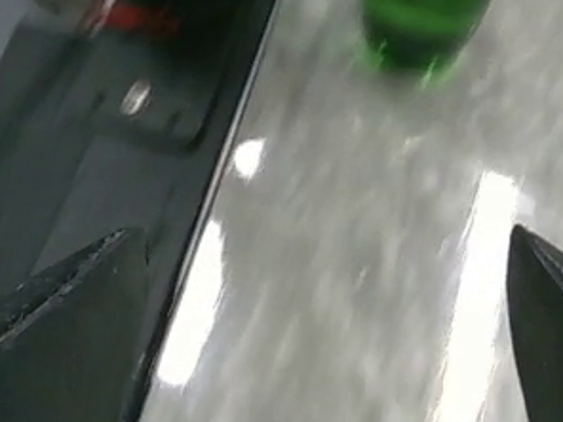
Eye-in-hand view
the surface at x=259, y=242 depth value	37.4 centimeters
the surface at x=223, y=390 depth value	35.1 centimeters
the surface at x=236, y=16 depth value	40.9 centimeters
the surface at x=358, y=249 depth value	37.2 centimeters
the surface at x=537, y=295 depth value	11.9 centimeters
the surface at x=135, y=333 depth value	14.8 centimeters
